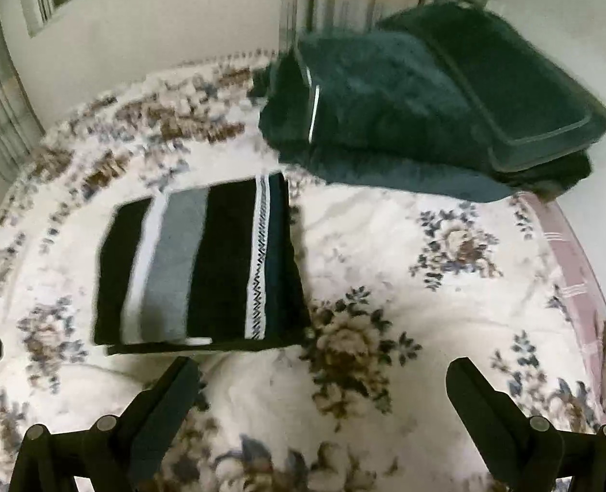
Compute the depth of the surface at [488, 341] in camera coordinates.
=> Approx. 40.8cm
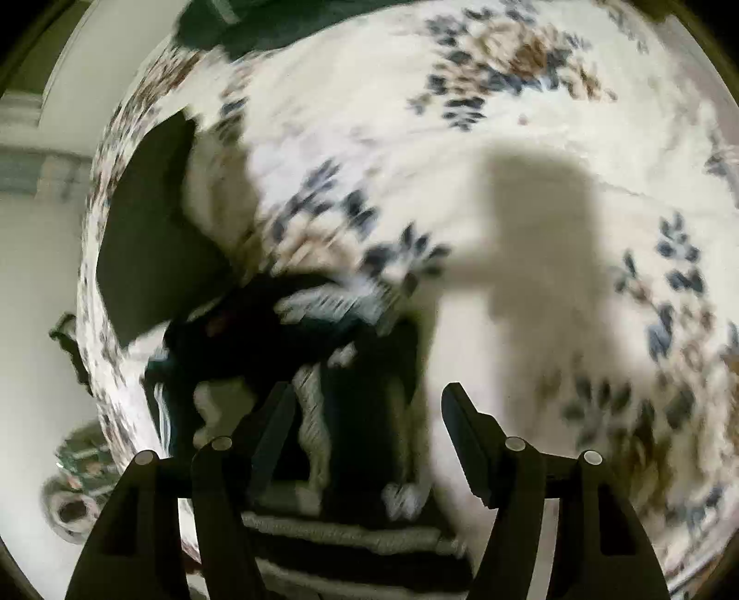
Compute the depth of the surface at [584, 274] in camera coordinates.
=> Approx. 13.4cm
